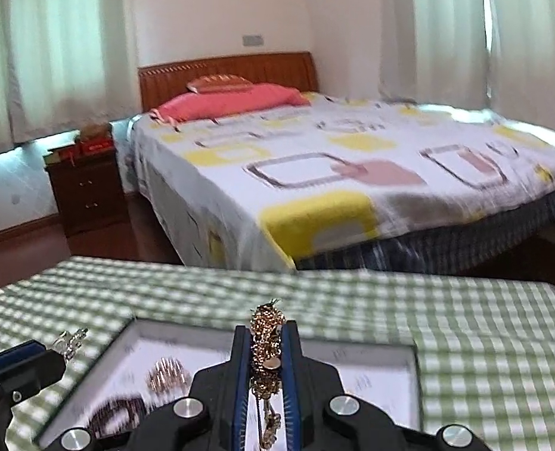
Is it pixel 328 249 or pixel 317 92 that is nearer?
pixel 328 249

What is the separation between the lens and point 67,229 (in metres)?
2.031

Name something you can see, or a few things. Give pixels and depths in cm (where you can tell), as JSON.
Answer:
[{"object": "bed", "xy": [333, 171], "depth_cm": 79.2}, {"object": "necklace", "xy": [264, 362]}]

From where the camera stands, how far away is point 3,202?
2.055 m

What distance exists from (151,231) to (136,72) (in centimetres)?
107.3

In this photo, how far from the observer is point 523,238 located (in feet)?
3.278

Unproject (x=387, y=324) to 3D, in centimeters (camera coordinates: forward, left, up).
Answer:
(43.2, -13.9, -12.3)

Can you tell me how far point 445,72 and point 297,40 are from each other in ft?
4.911

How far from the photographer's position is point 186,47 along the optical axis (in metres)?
2.374

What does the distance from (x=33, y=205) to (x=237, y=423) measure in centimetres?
272.0

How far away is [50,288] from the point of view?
576 mm

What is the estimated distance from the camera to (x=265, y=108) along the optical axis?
7.063 feet

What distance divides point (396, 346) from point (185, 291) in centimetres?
31.6

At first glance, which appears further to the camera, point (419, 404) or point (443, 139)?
point (443, 139)

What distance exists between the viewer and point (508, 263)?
128.1 cm

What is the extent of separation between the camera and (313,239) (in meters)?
0.619

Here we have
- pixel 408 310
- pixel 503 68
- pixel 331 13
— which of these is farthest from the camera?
pixel 331 13

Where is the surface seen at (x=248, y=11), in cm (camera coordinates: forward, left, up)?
(247.8, 20.4, 166.6)
